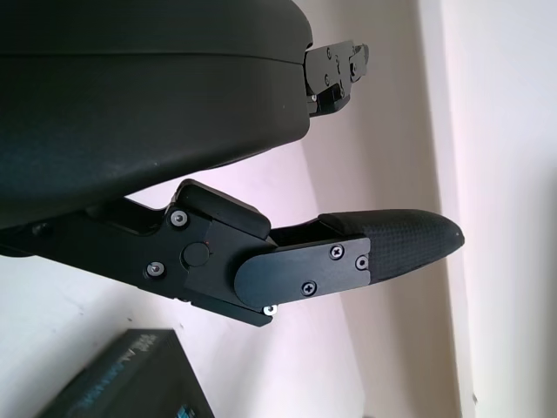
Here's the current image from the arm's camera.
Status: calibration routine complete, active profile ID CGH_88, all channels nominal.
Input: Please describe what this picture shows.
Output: The picture shows a black robotic hand with jointed, screwed-together fingers in front of a pale background, with a dark box-like object carrying printed text at the lower left.
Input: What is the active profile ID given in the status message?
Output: CGH_88
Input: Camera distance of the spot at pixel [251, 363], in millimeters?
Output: around 306 mm
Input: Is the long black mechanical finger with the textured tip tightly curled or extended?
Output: The finger is extended.
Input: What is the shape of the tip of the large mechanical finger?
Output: Tapered and rounded
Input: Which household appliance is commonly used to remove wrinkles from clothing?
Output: An iron
